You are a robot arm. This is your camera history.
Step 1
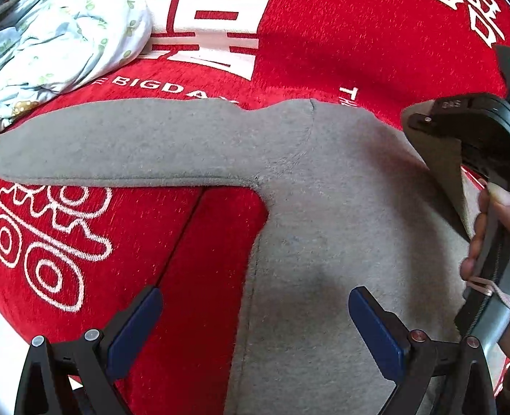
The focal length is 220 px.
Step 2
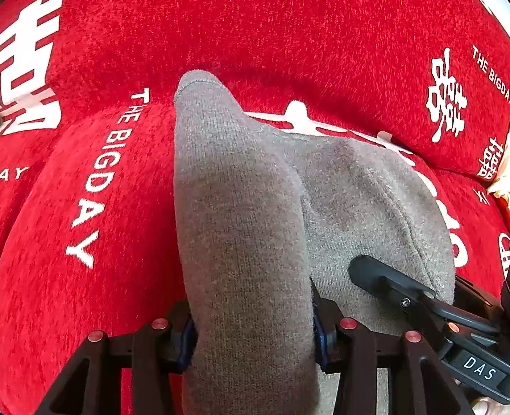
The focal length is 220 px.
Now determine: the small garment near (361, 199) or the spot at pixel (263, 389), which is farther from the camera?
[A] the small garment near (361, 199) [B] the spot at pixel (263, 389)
[A]
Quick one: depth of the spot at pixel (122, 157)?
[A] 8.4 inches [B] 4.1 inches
[A]
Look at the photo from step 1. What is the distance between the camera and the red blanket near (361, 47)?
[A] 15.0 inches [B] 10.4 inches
[B]
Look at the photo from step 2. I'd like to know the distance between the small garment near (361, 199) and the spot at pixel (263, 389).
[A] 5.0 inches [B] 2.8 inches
[A]
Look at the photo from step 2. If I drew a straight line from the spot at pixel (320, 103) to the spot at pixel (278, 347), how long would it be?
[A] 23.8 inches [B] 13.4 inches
[B]
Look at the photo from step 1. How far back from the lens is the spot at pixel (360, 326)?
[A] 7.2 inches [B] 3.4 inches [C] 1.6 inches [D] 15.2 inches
[B]
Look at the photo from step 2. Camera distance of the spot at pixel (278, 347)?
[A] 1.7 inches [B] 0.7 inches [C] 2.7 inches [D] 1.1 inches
[C]
